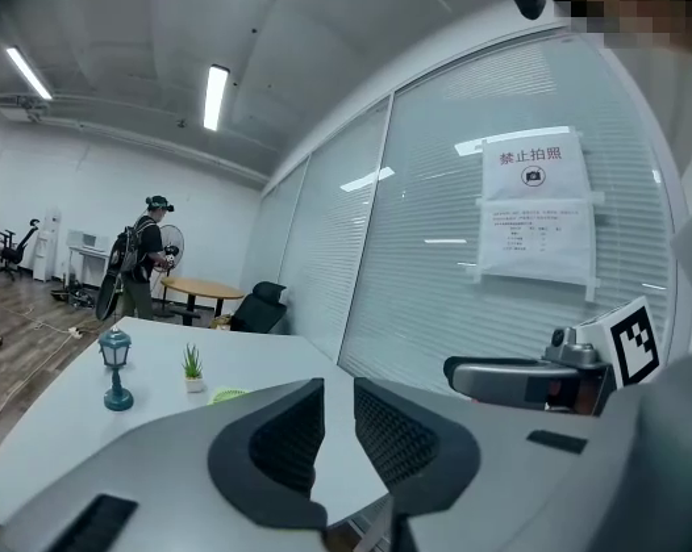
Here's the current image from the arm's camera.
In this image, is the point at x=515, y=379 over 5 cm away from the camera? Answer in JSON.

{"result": true}

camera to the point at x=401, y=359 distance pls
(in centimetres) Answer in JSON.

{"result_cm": 67.5}

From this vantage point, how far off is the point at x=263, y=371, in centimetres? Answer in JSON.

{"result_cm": 66.2}

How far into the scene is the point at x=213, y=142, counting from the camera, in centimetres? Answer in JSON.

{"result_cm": 275.9}

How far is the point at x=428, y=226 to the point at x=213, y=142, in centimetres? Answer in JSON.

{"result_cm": 399.8}

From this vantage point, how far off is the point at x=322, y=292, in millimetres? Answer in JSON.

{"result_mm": 1160}

